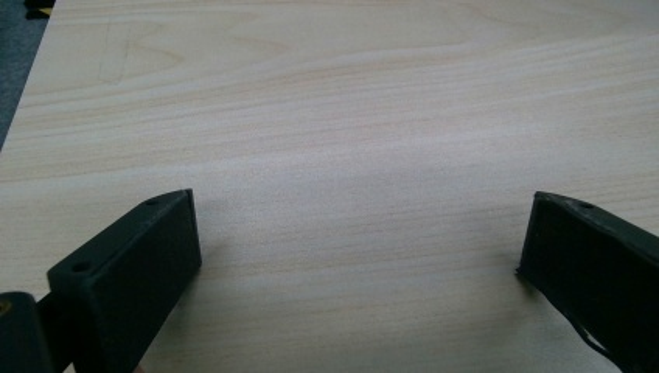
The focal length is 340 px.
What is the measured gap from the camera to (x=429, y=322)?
0.306 feet

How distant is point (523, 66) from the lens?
0.135 metres

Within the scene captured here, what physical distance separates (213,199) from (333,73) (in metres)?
0.068

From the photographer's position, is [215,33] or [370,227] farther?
[215,33]

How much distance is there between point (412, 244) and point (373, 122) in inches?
1.86

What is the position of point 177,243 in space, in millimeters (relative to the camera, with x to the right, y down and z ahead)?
(-35, 13, 77)

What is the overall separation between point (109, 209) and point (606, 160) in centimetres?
16.9

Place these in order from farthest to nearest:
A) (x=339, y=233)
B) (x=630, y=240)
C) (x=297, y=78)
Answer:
(x=297, y=78) → (x=339, y=233) → (x=630, y=240)

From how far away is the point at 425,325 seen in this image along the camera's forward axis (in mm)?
93

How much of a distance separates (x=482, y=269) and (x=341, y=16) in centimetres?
11.9

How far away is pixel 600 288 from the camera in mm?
64

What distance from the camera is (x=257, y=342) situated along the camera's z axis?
0.302 feet

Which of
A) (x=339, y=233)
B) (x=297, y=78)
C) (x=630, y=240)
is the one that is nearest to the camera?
(x=630, y=240)

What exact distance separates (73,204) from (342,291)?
3.68 inches

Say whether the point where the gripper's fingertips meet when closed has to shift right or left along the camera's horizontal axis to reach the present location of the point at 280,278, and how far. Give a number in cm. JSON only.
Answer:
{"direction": "left", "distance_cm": 2.4}

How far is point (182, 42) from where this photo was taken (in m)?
0.144

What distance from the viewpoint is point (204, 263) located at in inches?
4.00

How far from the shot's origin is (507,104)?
12.6cm

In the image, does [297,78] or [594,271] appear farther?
[297,78]

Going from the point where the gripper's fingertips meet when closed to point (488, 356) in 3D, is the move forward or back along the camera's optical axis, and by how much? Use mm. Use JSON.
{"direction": "back", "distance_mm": 24}

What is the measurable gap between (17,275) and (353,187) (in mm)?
107

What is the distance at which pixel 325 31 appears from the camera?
146 mm

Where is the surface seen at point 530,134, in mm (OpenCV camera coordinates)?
(72, -19, 120)

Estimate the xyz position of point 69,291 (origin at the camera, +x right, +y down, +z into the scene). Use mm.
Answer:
(-41, 17, 53)

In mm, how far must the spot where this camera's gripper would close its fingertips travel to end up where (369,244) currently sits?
15

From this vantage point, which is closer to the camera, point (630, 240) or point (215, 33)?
point (630, 240)

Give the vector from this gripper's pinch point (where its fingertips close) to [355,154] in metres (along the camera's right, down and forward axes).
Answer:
(-0.001, -0.019, 0.004)
